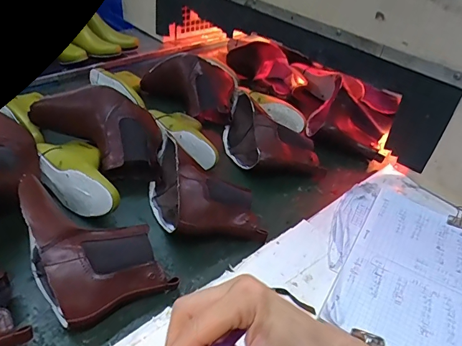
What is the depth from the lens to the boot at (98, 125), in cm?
73.0
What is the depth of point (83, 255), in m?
0.513
